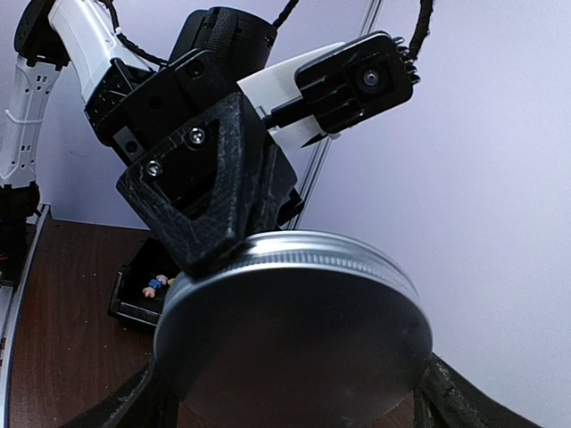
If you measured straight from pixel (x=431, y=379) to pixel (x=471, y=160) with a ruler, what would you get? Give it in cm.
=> 61.8 centimetres
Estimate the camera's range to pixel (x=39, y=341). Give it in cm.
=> 28.0 centimetres
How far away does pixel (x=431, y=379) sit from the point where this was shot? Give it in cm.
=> 7.6 centimetres
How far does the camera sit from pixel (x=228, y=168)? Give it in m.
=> 0.086 metres
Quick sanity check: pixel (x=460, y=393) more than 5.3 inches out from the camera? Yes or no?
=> no
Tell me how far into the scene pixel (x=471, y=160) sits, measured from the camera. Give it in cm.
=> 56.2 centimetres
